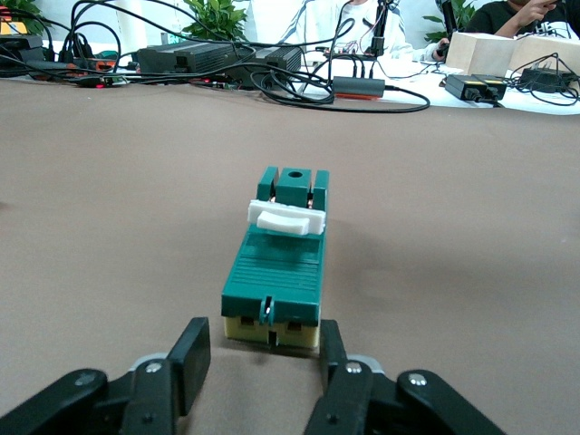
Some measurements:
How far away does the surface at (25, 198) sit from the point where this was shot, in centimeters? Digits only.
28
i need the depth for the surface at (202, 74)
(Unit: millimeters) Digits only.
622
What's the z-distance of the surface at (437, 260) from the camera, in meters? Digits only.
0.22
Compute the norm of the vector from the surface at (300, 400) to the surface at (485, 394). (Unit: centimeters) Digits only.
8
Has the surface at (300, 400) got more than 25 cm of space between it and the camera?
No.
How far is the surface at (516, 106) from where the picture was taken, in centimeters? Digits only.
61
